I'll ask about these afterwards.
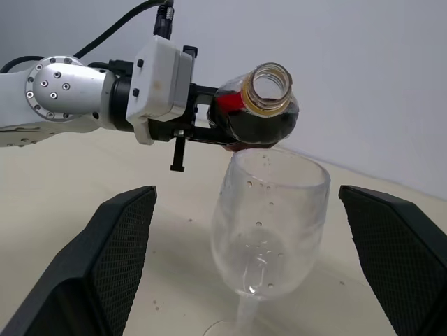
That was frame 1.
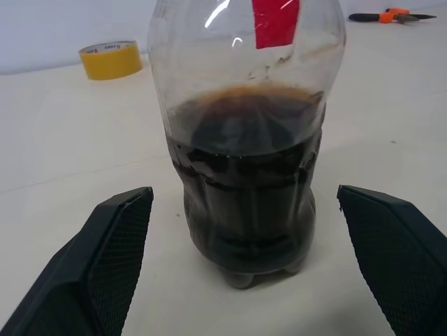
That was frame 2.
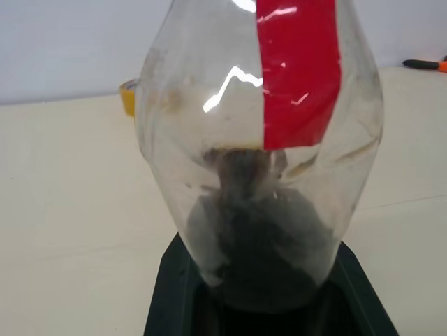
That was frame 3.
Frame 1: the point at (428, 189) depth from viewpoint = 56.3cm
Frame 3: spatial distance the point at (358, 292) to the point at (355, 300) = 0.2cm
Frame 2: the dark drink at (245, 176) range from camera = 9.2cm
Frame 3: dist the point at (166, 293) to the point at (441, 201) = 22.6cm
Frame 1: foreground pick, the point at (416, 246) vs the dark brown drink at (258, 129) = The point at (416, 246)
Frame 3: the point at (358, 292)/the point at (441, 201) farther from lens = The point at (441, 201)
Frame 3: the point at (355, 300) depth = 6.1cm
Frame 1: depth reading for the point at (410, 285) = 6.7cm
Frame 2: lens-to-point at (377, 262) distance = 7.9cm
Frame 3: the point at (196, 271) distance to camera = 6.5cm
